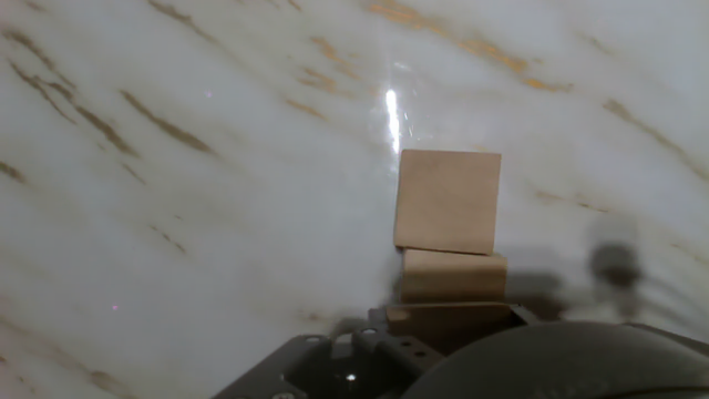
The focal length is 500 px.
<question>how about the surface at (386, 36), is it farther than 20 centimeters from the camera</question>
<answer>yes</answer>
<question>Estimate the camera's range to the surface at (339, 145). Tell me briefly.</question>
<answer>The depth of the surface at (339, 145) is 29.8 centimeters.</answer>
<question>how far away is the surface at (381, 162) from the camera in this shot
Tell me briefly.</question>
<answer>The camera depth at the surface at (381, 162) is 29.6 centimeters.</answer>
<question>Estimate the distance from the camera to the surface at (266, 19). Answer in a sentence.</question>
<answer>Along the camera's viewing axis, the surface at (266, 19) is 30.1 centimeters out.</answer>
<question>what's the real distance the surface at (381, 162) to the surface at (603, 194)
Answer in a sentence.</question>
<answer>The distance of the surface at (381, 162) from the surface at (603, 194) is about 12.7 centimeters.</answer>
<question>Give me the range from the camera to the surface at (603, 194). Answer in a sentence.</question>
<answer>The range from the camera to the surface at (603, 194) is 28.6 centimeters.</answer>
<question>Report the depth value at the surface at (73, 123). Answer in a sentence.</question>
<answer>From the lens, the surface at (73, 123) is about 31.1 centimeters away.</answer>
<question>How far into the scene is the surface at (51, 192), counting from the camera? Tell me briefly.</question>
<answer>The surface at (51, 192) sits 31.3 centimeters from the camera.</answer>
